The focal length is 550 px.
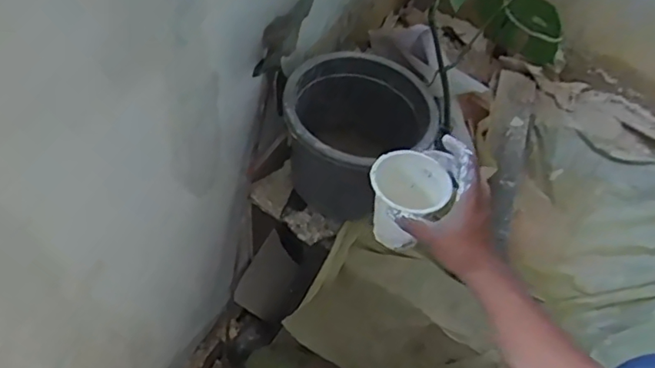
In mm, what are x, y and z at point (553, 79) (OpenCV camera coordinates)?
(606, -280, 1494)

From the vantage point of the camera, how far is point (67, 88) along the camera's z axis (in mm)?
641

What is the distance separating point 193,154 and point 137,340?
1.610 ft

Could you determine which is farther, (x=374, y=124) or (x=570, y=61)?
(x=570, y=61)

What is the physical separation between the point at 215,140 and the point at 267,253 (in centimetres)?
66.3

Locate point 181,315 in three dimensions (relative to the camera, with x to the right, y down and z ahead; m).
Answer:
(-0.355, 0.319, 1.330)

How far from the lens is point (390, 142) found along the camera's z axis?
1233 millimetres

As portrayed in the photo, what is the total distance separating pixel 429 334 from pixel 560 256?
40.0 centimetres

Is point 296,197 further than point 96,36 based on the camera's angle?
Yes

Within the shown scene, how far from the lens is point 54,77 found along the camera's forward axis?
62.1 centimetres

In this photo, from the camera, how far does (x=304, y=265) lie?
1701 mm

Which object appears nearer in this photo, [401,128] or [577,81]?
[401,128]

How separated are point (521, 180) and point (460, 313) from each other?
18.48 inches

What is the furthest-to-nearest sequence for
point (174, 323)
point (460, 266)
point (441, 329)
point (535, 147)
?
1. point (535, 147)
2. point (174, 323)
3. point (441, 329)
4. point (460, 266)

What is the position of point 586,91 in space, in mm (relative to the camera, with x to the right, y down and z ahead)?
(671, -241, 1447)

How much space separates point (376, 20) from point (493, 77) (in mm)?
354

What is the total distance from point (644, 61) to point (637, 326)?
610 mm

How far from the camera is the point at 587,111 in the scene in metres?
1.422

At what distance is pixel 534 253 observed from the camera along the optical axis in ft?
4.415

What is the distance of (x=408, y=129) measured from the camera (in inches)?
46.82

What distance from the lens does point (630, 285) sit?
1157mm

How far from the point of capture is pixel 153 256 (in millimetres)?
1089

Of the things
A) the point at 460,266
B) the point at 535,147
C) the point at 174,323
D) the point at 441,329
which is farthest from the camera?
the point at 535,147
